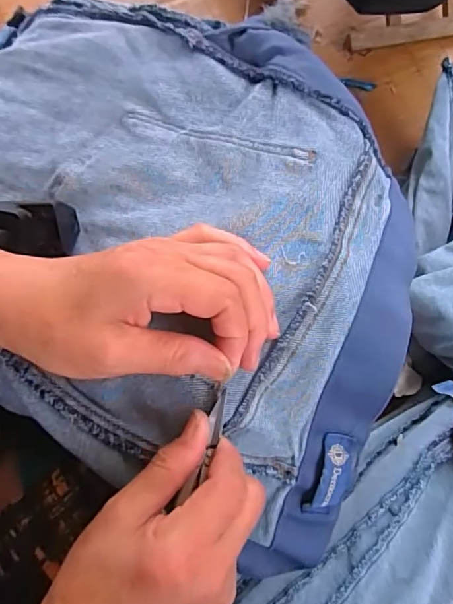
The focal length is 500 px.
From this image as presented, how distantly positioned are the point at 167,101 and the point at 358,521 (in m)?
0.42

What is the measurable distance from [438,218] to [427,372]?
22.0 centimetres

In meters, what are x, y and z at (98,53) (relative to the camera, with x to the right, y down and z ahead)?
(-0.083, -0.169, 0.375)

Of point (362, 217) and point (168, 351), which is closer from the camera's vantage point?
point (168, 351)

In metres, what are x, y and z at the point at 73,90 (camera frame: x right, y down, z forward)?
(-0.100, -0.143, 0.376)

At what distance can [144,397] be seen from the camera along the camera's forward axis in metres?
0.30

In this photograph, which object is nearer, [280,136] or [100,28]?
[280,136]

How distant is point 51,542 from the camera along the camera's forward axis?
0.33m

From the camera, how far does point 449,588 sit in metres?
0.44

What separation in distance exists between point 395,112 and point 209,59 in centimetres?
62.5

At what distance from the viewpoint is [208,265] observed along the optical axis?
27.1cm

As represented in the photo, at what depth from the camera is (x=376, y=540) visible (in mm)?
479

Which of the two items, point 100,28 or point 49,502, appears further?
point 100,28

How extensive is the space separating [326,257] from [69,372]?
0.16m

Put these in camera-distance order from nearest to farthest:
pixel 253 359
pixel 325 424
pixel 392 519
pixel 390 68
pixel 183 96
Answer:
pixel 253 359, pixel 325 424, pixel 183 96, pixel 392 519, pixel 390 68

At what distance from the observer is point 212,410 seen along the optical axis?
28.7 centimetres

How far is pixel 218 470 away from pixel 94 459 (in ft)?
0.26

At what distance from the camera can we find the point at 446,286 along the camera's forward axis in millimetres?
573

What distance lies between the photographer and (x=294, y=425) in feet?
1.03

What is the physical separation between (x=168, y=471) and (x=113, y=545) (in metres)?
0.04

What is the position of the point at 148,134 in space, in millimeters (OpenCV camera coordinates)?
(-48, -111, 357)

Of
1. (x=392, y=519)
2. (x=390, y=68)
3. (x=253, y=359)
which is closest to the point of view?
(x=253, y=359)

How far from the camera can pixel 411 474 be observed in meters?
0.50
